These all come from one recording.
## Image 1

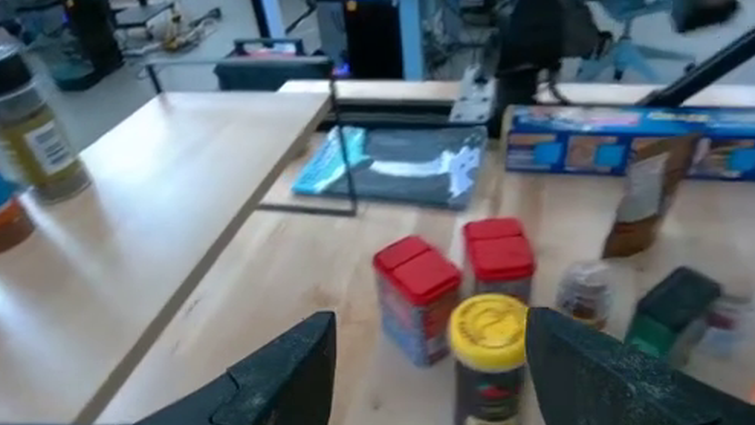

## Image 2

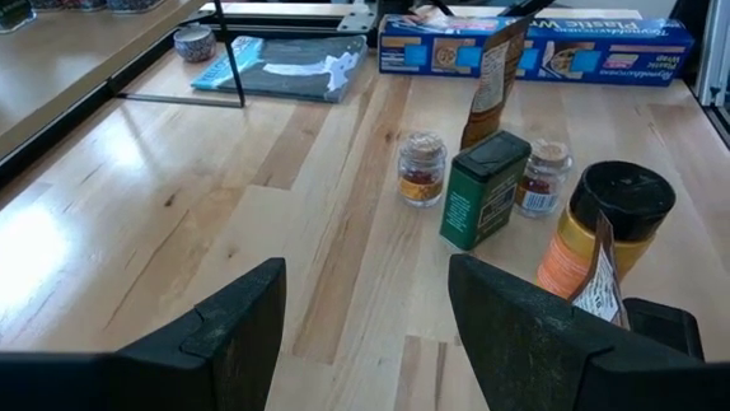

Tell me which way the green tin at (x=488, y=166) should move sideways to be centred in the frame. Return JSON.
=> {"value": "left"}
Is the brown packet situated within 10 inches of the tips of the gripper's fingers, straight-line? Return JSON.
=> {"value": false}
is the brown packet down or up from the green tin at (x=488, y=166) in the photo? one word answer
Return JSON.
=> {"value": "up"}
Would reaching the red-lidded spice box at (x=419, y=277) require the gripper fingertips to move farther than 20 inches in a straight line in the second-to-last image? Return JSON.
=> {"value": false}
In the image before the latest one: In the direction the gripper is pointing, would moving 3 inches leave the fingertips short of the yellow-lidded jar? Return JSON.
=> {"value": true}
